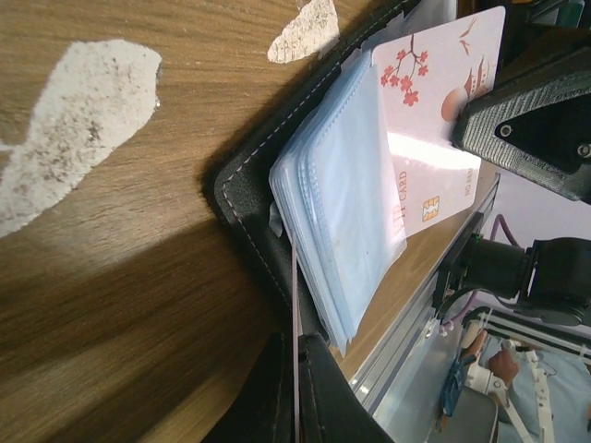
(1) Which is nearer to us in this shot, the spot at 121,224 or the spot at 351,326? Answer in a sentence.
Solution: Of the spot at 121,224 and the spot at 351,326, the shallower in depth is the spot at 121,224.
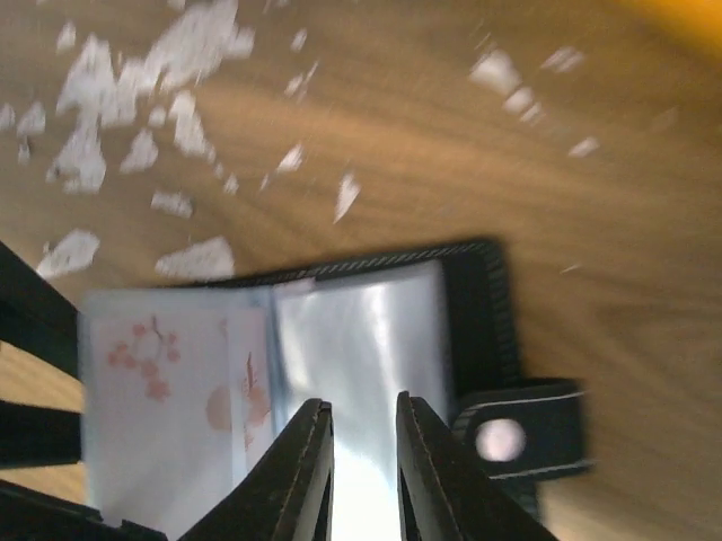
(2) Which is nearer to us in this shot, the spot at 366,42 or the spot at 157,401? Answer in a sentence.
Solution: Of the spot at 366,42 and the spot at 157,401, the shallower in depth is the spot at 157,401.
